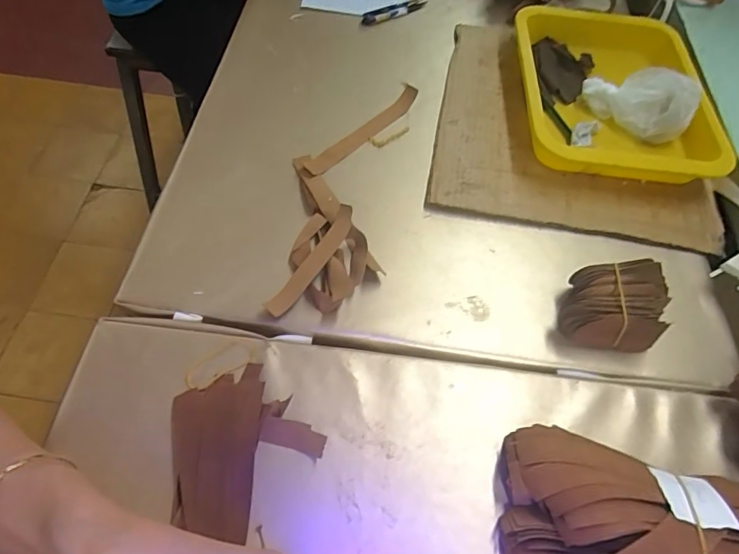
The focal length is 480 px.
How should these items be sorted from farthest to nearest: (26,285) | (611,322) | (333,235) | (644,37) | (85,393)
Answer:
(26,285) → (644,37) → (333,235) → (611,322) → (85,393)

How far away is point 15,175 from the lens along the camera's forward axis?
121.6 cm

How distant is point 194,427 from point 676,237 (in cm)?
45.2

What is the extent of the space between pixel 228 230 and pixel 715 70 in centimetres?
75.8

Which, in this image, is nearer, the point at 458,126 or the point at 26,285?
the point at 458,126

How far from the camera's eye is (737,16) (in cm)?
67.3

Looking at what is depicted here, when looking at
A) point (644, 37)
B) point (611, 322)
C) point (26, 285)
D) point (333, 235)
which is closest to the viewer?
point (611, 322)

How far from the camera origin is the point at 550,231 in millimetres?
462

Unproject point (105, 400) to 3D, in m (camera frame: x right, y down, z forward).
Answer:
(-0.191, 0.089, 0.345)

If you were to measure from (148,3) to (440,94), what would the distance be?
470mm

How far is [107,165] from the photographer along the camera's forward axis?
1217mm

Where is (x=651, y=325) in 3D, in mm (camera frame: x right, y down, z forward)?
(213, 36, 381)

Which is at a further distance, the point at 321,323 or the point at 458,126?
the point at 458,126

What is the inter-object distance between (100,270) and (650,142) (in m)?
1.126

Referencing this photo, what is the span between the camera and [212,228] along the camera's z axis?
432 millimetres

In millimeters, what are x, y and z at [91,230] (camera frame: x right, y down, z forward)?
(-704, -120, 1183)

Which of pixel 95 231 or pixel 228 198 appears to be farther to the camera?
pixel 95 231

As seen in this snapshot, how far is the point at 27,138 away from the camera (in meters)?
1.245

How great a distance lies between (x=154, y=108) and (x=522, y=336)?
4.172 feet

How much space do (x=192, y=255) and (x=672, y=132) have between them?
0.489m

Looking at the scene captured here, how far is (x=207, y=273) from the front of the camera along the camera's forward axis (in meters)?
0.407

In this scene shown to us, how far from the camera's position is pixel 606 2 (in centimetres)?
60.2

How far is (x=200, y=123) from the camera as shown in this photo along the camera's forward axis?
19.16 inches
